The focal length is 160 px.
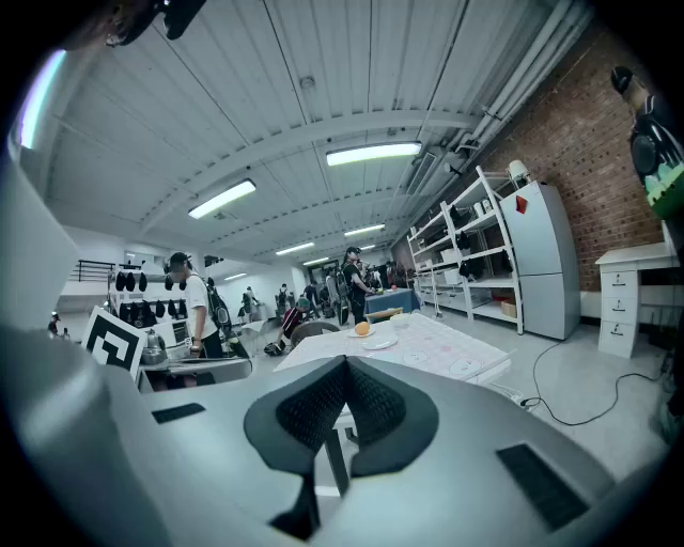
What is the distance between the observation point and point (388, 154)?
5.719 feet

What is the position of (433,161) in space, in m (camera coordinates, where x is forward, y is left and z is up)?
(2.123, -1.446, 1.878)

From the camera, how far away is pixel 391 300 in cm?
190.5

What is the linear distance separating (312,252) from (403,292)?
3598mm

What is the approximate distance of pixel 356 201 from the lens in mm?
3416

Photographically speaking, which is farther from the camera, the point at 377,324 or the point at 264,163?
the point at 264,163

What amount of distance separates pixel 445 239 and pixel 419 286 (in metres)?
1.913

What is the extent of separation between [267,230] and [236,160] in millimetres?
2408

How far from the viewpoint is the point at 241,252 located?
4444 mm

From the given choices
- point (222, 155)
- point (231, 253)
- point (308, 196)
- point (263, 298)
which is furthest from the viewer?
point (263, 298)

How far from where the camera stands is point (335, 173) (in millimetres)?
2483

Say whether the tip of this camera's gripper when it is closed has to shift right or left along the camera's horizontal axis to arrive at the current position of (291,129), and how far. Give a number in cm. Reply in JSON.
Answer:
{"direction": "left", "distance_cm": 62.5}

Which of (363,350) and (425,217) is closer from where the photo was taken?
(363,350)

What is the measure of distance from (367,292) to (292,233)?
10.626 feet

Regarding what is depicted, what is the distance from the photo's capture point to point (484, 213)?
1605 millimetres

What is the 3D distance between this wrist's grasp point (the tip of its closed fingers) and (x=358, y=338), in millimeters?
711

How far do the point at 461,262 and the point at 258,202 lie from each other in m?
3.699

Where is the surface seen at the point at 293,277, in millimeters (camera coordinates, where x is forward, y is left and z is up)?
(4747, 1567, -33)

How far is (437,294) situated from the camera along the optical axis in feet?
10.443

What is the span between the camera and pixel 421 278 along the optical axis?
12.890 ft

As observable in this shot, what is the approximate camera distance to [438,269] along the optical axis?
329.7 centimetres

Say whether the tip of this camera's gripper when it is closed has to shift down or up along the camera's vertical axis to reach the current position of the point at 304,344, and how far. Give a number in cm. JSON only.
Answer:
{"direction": "down", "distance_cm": 32.4}

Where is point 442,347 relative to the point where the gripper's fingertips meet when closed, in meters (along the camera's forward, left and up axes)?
(0.350, -0.327, -0.182)

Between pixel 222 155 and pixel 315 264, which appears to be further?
pixel 315 264

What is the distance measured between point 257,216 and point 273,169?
1.431m

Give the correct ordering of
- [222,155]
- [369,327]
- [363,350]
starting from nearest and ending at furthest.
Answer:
[363,350], [369,327], [222,155]

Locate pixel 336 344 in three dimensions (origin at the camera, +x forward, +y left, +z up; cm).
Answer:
(74.8, 4.4, -33.3)
